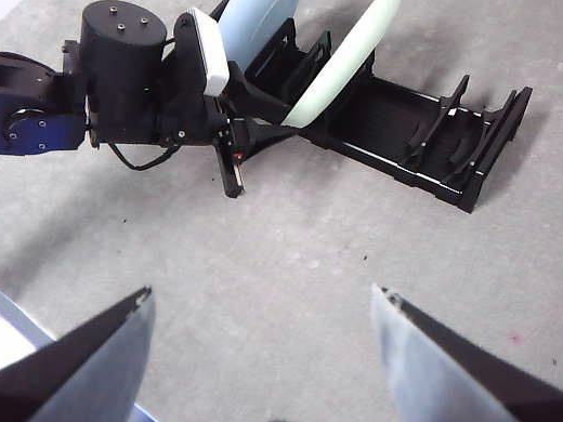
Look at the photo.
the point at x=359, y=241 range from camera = 538 mm
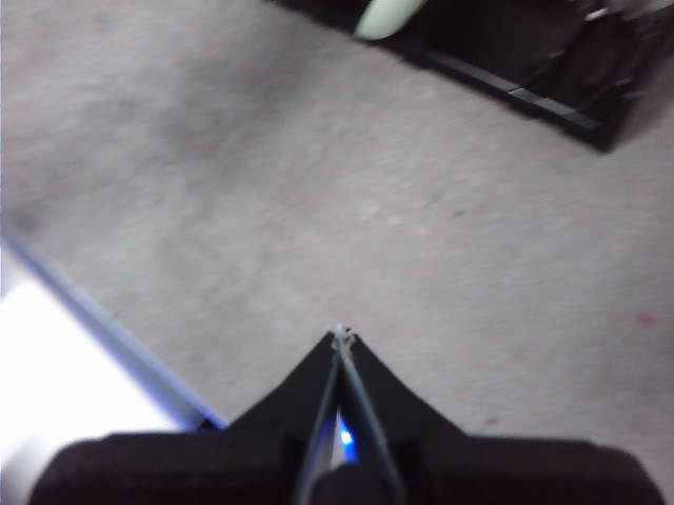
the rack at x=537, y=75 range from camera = 398 mm
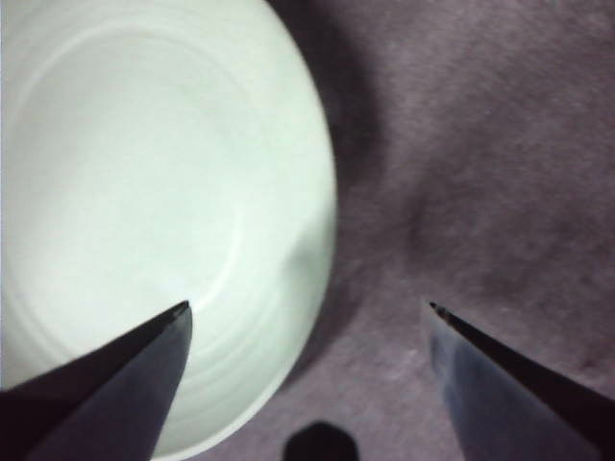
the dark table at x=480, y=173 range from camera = 144 mm
